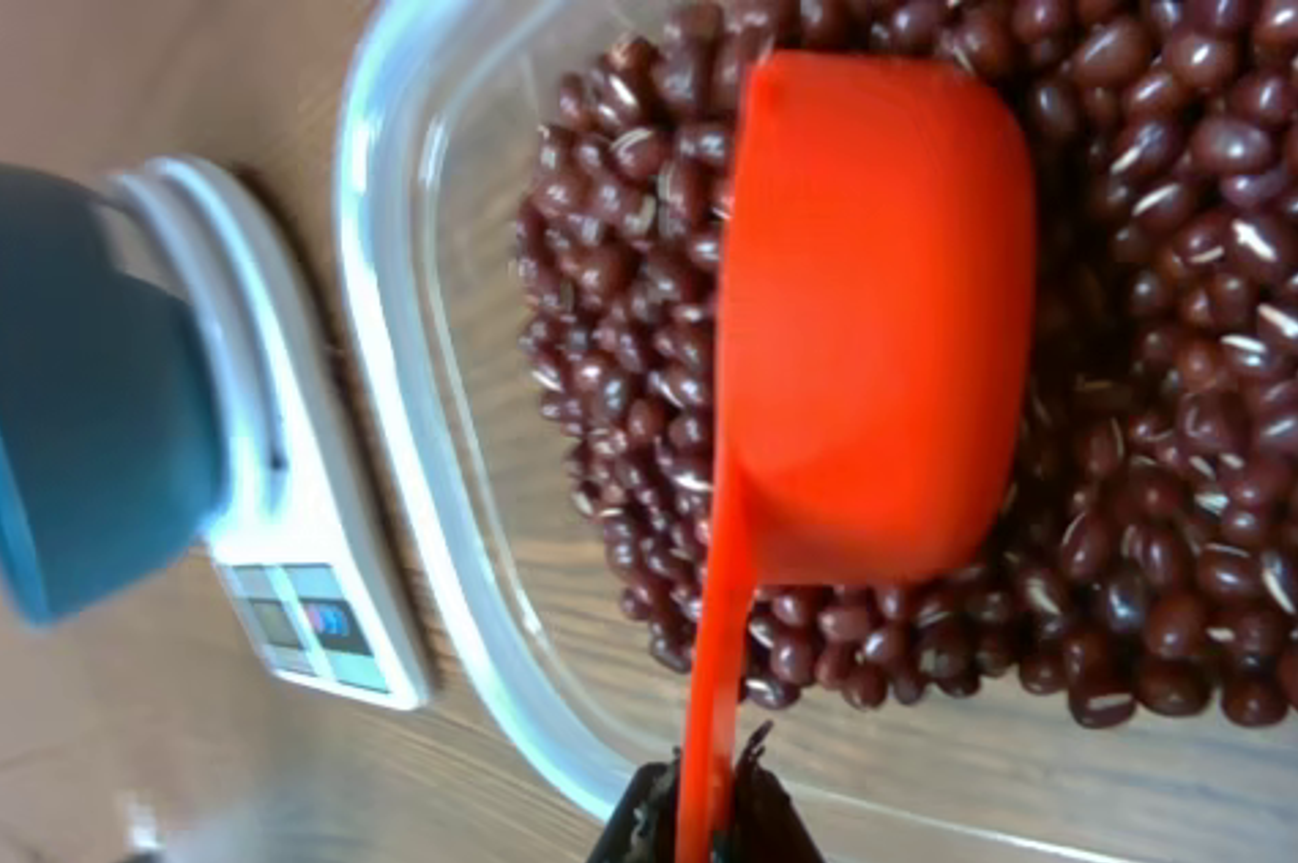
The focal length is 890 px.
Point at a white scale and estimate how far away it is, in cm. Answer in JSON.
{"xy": [293, 533], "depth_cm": 33.4}
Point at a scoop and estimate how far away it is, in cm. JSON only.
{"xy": [878, 233], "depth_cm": 8.8}
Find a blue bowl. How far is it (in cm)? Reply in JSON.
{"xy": [58, 359], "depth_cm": 25.5}
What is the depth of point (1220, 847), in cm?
14.1
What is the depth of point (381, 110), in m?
0.253
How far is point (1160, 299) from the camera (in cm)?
9.7
